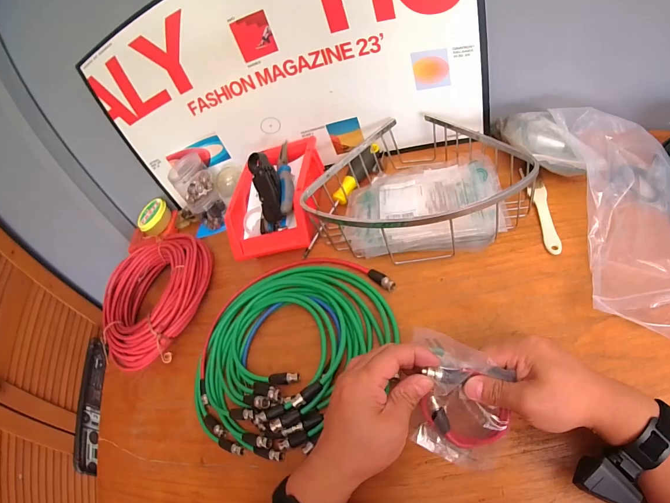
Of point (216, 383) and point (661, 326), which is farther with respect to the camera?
point (216, 383)

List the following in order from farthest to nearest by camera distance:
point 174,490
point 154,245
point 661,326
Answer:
point 154,245, point 174,490, point 661,326

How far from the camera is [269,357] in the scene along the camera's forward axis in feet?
1.438

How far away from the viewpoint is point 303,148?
55.0 centimetres

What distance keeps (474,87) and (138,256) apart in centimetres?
61.6

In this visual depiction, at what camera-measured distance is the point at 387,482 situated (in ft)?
0.989

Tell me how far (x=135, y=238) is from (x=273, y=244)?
0.402 m

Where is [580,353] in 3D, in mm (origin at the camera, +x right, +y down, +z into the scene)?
(255, 103, 301)

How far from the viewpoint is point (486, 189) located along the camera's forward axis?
0.436 metres

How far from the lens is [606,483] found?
0.173m

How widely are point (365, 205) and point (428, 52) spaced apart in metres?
0.235

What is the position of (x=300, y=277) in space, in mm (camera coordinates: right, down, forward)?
(-45, 33, 475)

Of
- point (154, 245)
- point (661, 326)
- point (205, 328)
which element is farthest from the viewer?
point (154, 245)

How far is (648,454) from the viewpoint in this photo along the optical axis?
0.159 m

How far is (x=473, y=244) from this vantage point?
16.38 inches

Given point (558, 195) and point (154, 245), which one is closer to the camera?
point (558, 195)

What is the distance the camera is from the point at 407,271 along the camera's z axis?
0.434 metres

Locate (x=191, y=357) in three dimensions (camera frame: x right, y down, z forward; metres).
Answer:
(-0.225, 0.146, 0.496)

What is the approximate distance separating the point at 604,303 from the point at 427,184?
280 mm

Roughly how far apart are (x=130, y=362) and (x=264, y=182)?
1.192 feet

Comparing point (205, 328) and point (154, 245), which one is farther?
point (154, 245)

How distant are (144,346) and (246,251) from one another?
0.215m

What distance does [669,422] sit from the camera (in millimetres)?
161
